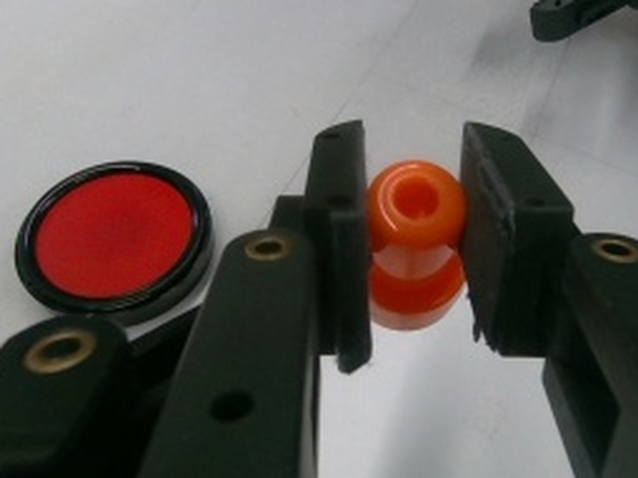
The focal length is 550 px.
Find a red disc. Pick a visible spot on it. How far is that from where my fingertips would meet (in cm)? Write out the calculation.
Where the fingertips would meet: at (399, 196), depth ≈ 10.8 cm
Red disc: at (116, 228), depth ≈ 20.2 cm
Forward = object depth - fingertip depth = 20.2 - 10.8 = 9.4 cm
Right of the fingertips ≈ -10.2 cm
Down from the fingertips ≈ 0.8 cm
Straight-line distance = √(forward² + right² + down²) = √(9.4² + (-10.2)² + 0.8²) = 13.9 cm
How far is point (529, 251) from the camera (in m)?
0.084
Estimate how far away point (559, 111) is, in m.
0.285
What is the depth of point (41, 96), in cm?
25.3
